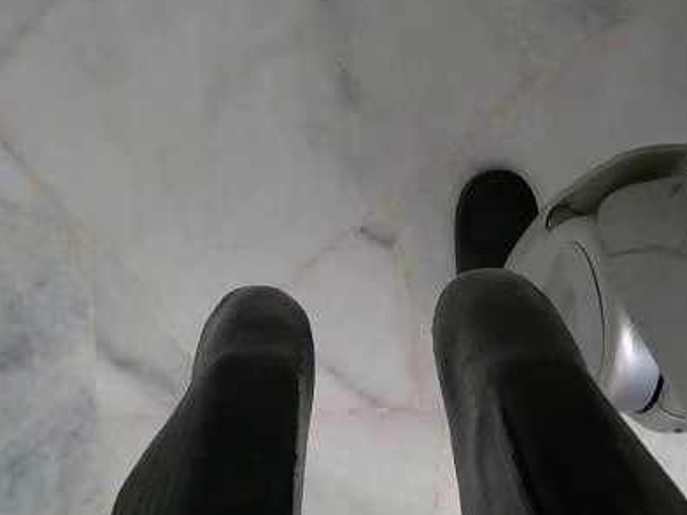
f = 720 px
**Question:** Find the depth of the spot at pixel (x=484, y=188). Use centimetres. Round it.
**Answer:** ~60 centimetres.

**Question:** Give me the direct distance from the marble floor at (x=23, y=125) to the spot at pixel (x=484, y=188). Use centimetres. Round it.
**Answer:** ~42 centimetres.

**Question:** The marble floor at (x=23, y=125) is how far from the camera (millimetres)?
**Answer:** ~632 millimetres.

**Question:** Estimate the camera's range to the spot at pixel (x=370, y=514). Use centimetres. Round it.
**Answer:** ~65 centimetres.

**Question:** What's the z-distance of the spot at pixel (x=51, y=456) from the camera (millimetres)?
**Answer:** ~666 millimetres.

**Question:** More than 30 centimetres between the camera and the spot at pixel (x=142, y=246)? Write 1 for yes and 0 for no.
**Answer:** 1

